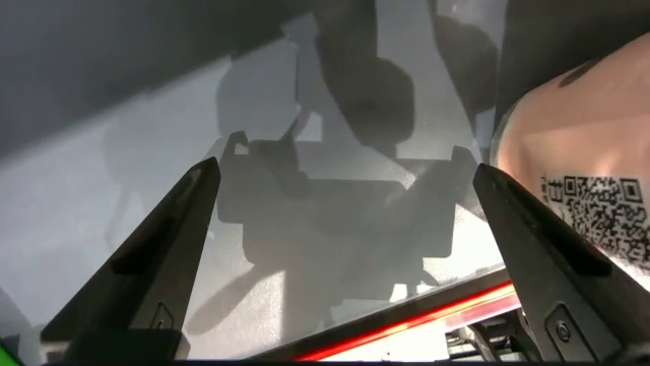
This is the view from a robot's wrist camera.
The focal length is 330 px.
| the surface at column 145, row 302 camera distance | 0.074 m |
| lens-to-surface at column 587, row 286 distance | 0.074 m |
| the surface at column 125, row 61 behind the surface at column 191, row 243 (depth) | 0.059 m |
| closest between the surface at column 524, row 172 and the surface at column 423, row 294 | the surface at column 524, row 172 |
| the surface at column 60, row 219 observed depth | 0.169 m |
